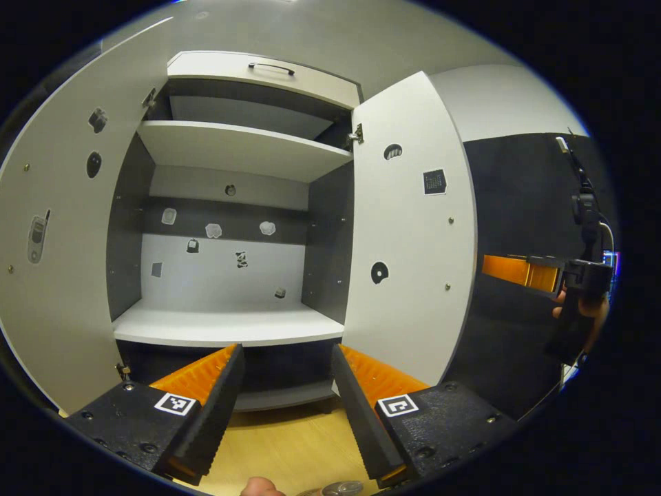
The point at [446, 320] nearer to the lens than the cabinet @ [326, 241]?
Yes.

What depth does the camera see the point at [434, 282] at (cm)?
27.4 centimeters.

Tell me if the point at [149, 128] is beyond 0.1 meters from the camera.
Yes.

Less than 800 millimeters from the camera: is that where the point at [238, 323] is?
Yes.

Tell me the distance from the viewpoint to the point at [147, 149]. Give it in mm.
345 millimeters.

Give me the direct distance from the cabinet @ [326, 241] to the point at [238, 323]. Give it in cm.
31.4 centimeters.

